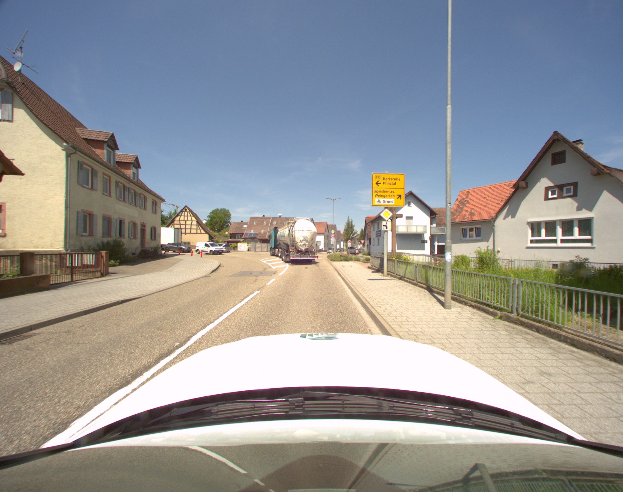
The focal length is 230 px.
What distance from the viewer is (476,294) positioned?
17.1 ft

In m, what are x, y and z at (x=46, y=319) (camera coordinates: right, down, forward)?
(-5.35, 1.48, 4.64)

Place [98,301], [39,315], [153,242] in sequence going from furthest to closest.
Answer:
[153,242] → [98,301] → [39,315]

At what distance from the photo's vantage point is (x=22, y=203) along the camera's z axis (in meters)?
12.9

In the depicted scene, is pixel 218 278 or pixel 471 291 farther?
pixel 218 278

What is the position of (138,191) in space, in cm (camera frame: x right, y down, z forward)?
(-1799, -530, 2358)

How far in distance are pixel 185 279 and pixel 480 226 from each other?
2141cm

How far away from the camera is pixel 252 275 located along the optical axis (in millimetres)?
12937

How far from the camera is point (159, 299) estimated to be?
702 centimetres

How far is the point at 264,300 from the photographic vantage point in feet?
21.7

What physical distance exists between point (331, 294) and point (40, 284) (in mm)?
9159

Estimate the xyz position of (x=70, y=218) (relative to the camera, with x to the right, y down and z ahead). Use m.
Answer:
(-14.64, -1.58, 13.92)

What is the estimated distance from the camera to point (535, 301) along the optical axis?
3.89 metres

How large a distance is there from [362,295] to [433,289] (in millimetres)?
2141

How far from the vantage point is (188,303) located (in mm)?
6576

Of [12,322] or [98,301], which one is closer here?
[12,322]

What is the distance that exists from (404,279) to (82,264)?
17.0m

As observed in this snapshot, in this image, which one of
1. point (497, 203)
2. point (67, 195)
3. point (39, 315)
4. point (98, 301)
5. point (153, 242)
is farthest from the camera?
point (153, 242)

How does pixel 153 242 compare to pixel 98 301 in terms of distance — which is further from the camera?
pixel 153 242

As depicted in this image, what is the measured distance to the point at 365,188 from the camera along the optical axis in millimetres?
10662

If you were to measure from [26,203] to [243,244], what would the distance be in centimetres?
3441

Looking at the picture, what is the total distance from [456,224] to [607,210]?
8.61 metres

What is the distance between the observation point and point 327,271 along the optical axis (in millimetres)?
14123
